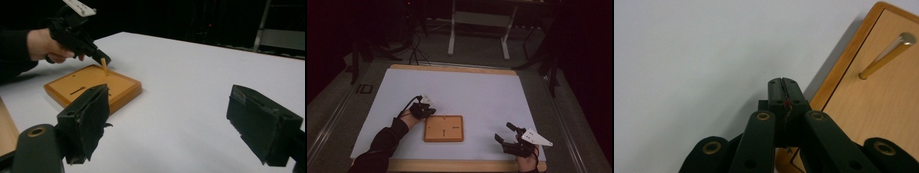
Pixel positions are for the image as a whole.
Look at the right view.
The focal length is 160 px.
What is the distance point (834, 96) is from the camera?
0.367ft

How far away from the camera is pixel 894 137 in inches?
3.73

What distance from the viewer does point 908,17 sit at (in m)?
0.136

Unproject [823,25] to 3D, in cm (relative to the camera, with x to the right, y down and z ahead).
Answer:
(5.9, -6.4, 16.3)

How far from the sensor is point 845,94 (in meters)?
0.112

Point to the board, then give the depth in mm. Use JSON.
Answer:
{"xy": [881, 97], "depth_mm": 111}

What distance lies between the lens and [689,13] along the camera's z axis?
0.568 feet

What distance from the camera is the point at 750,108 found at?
0.129m

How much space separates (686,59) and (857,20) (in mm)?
180

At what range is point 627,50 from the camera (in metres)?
0.154

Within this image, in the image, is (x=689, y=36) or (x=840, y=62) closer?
(x=840, y=62)

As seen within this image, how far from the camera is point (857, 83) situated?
0.379 ft

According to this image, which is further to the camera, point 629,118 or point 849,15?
point 849,15

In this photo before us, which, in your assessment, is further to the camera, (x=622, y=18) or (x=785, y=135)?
(x=622, y=18)

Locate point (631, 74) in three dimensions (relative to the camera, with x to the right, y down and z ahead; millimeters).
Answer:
(-125, -11, 143)

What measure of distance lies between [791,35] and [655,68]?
13.6 cm

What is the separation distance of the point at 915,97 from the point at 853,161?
4.20 inches

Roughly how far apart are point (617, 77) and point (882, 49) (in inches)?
9.16
